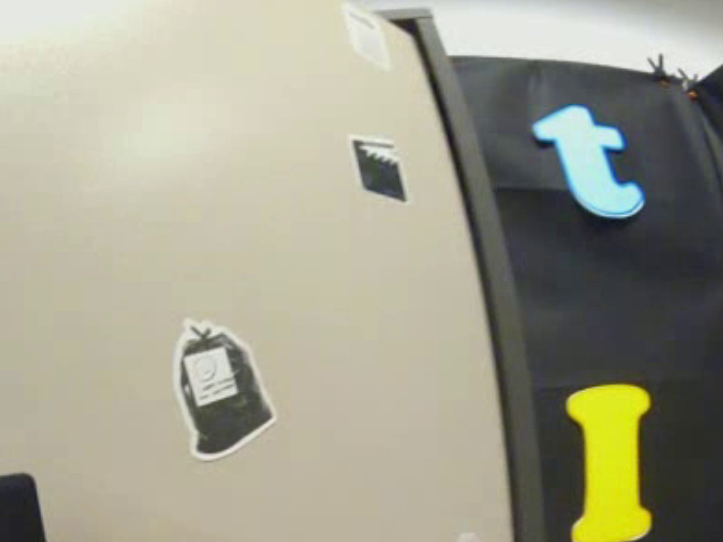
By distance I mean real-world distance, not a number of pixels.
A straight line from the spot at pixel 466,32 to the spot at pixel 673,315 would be 66.2 centimetres long.
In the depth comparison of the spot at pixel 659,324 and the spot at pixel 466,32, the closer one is the spot at pixel 659,324.
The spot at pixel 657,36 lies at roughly 107.2 centimetres from the camera.
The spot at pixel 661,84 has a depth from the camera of 97.7 centimetres.
